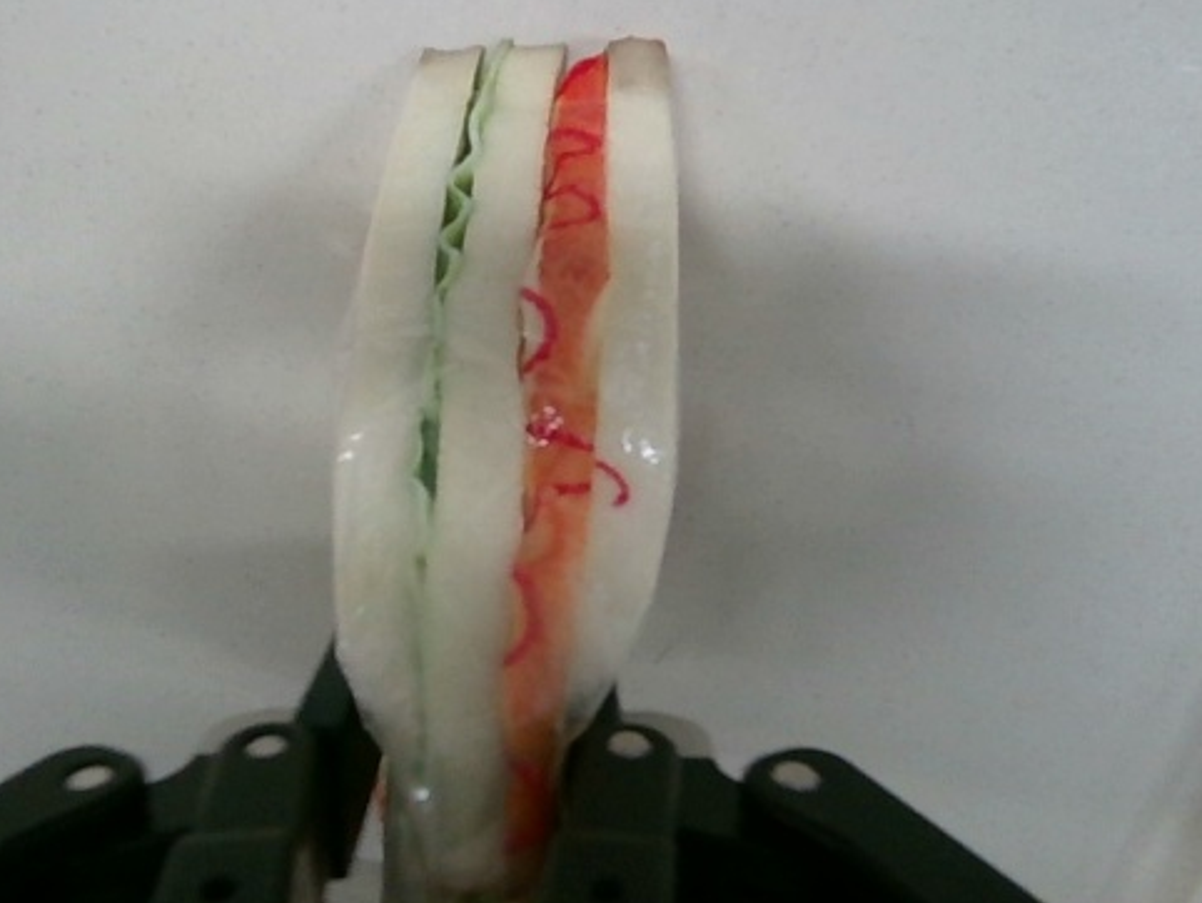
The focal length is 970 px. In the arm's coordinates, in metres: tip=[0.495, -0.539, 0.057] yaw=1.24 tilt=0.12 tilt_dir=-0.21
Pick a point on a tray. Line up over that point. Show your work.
Tray: at (91, 8)
Going straight down, the gripper lands at: (478, 667)
Offset right in the picture ≈ -0.072 m
Offset up in the picture ≈ 0.108 m
Picture right, in the arm's axes = (cos(yaw), sin(yaw)) = (cos(1.24), sin(1.24)) = (0.325, 0.946)
Picture up, in the arm's axes = (-sin(yaw), cos(yaw)) = (-0.946, 0.325)
Move = offset right · picture right + offset up · picture up = -0.072 · (0.325, 0.946) + 0.108 · (-0.946, 0.325) = (-0.126, -0.033) m
Target = tip + move = (0.495, -0.539) + (-0.126, -0.033) = (0.369, -0.572) m
Length of the move = √((-0.126)² + (-0.033)²) = 0.130 m
Lined up already (within 0.02 m)? 0.130 ≥ 0.02, so no
